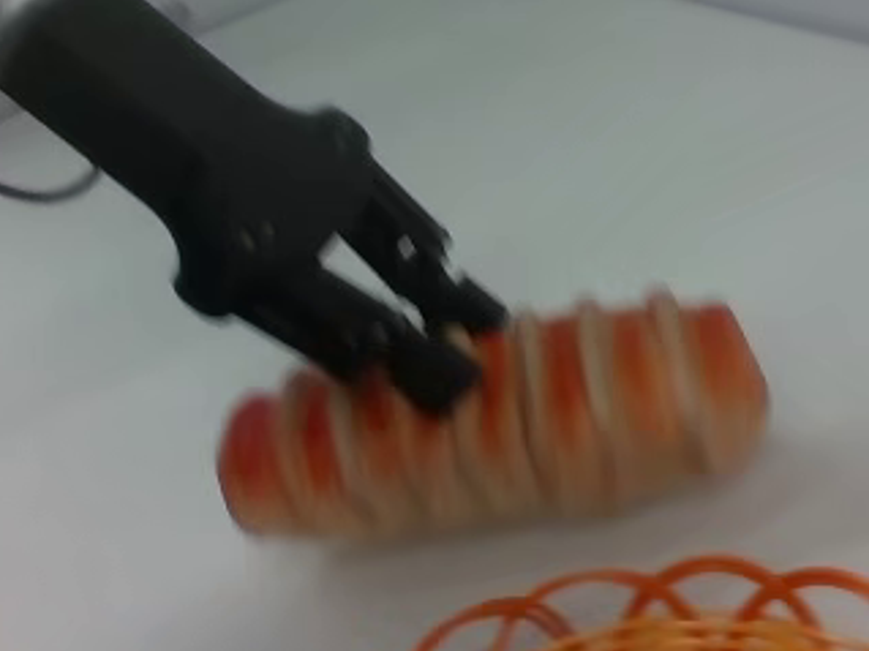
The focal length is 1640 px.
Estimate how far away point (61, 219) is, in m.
0.771
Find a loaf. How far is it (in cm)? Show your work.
Location: (502, 418)
Edge pixels: (222, 483), (762, 375)
Size in the image = √((762 - 222)² + (483 - 375)²) = 551 px
Actual size ≈ 14.5 cm
Distance from the camera = focal length · actual size / size in the image = 1640 · 14.5 / 551 = 43.2 cm
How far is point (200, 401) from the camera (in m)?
0.575
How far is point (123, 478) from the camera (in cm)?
54.5
